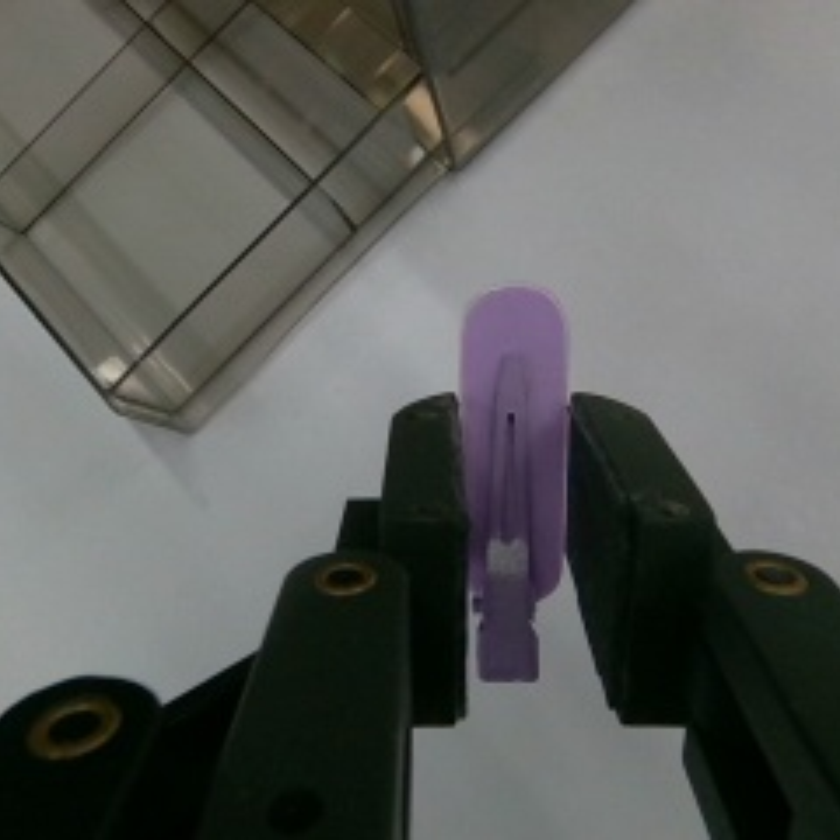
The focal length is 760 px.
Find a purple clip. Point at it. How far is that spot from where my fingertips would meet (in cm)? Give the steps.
Where the fingertips would meet: at (513, 463), depth ≈ 11.2 cm
Purple clip: at (512, 341), depth ≈ 9.1 cm
Forward = object depth − fingertip depth = 9.1 − 11.2 = -2.1 cm
Right of the fingertips ≈ -0.2 cm
Down from the fingertips ≈ -1.6 cm
Straight-line distance = √(forward² + right² + down²) = √((-2.1)² + (-0.2)² + (-1.6)²) = 2.6 cm
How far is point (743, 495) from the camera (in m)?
0.16
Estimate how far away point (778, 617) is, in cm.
6.6
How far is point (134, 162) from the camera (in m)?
0.20
